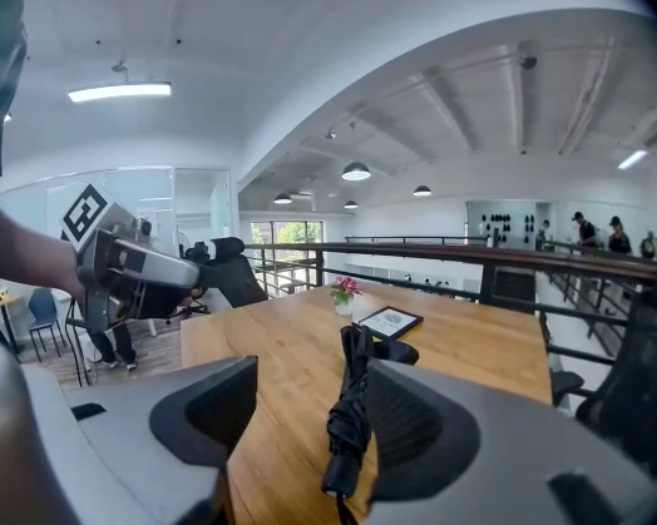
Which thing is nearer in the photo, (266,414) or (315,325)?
(266,414)

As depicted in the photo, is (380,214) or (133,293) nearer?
(133,293)

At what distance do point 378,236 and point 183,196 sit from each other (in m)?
5.55

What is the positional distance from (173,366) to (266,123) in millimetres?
3007

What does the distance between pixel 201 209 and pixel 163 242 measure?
0.99 m

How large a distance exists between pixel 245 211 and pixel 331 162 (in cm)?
286.9

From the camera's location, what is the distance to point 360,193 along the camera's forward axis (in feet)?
20.39

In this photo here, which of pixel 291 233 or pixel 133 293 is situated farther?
pixel 291 233

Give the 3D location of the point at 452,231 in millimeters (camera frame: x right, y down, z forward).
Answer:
(3632, -928, 5113)

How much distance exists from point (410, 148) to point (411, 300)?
5.02 meters

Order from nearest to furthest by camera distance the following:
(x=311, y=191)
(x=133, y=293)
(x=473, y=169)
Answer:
(x=133, y=293), (x=473, y=169), (x=311, y=191)

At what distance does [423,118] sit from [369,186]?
9.744 ft

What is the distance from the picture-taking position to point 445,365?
14.85 inches

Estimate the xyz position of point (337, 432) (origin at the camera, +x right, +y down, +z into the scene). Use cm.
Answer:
(1.7, 21.8, 19.4)

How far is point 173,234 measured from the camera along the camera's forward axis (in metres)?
2.56

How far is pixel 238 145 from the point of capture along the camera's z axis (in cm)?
291.4

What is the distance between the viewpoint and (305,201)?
608.4cm

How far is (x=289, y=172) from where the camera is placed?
17.999ft

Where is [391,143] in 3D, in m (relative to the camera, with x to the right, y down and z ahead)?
(1.565, -2.867, 4.121)

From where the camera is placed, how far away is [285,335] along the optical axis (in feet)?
1.78

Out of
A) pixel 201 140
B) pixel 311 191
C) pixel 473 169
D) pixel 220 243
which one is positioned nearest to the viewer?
pixel 220 243

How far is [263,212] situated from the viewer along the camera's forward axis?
5514 mm

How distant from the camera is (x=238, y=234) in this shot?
3136 millimetres
